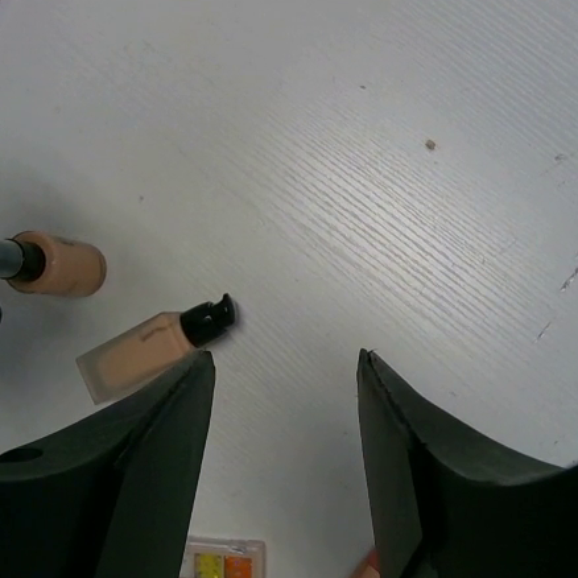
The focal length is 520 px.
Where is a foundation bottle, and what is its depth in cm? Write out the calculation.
Pixel: (40, 263)
Edge pixels: (26, 292), (32, 230)
Span in pixels = √((32 - 26)² + (292 - 230)²) = 62 px
Real span ≈ 3.6 cm
Depth = focal length × real span / span in pixels = 520 × 3.6 / 62 = 30.2 cm
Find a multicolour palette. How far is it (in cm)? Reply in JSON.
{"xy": [222, 573], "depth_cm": 31.9}
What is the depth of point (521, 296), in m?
0.30
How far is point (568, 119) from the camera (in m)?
0.30
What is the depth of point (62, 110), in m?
0.35
